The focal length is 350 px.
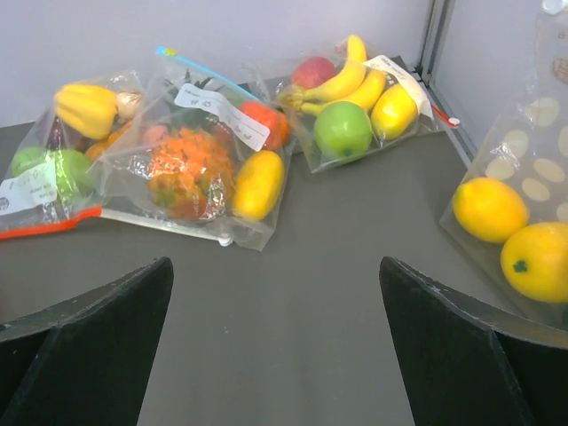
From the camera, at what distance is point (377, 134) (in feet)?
1.568

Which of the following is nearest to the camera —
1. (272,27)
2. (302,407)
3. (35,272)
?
(302,407)

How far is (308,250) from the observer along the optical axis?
1.411 feet

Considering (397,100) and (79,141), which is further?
(79,141)

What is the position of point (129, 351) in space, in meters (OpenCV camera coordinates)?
(-0.047, 0.041, 0.105)

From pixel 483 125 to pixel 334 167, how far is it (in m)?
0.229

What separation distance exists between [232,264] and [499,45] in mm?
445

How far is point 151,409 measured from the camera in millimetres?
347

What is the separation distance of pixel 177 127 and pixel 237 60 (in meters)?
0.288

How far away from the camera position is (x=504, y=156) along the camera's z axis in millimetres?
361

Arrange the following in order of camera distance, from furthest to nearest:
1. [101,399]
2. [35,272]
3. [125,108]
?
[125,108], [35,272], [101,399]

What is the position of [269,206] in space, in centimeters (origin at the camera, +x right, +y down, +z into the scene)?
(-1.8, -1.2, 42.9)

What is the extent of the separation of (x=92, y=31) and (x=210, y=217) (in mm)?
406

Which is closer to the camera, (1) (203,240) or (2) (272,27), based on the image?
(1) (203,240)

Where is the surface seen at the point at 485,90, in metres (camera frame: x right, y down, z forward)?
(0.287, -0.180, 0.492)

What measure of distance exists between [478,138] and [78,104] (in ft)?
1.945

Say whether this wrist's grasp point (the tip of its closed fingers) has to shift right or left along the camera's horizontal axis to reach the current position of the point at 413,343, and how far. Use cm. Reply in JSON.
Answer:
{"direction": "right", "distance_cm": 4.6}

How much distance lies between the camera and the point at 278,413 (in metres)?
0.333

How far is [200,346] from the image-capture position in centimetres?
37.8

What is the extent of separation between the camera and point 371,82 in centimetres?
52.3

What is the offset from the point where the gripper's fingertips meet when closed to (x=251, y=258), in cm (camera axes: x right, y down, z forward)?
(-3.6, 3.3, 28.4)

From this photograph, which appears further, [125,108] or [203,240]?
[125,108]

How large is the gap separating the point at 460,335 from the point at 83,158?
544 mm

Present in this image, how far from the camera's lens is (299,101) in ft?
1.702

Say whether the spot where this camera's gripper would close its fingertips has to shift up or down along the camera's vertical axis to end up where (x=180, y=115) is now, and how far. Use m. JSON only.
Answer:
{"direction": "up", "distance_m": 0.138}

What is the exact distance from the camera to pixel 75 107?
1.666 feet

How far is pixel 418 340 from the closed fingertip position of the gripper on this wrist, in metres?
0.064
